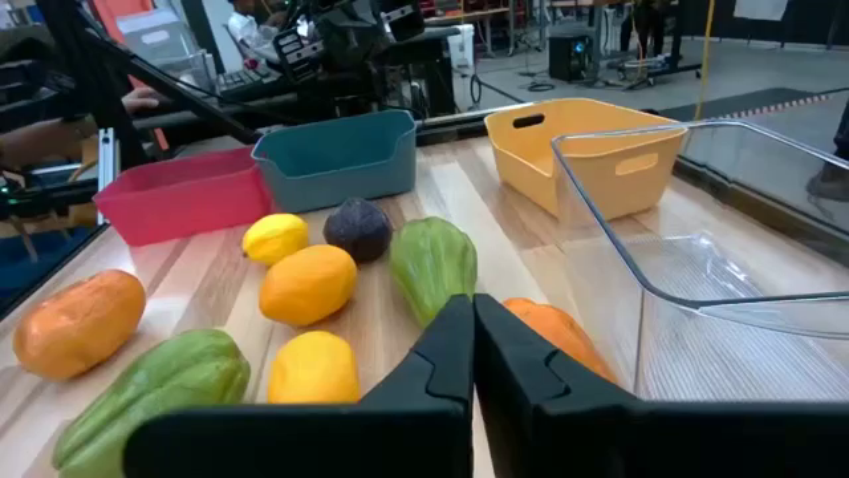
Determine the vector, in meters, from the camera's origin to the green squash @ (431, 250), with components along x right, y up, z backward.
(0.001, -0.004, -0.329)

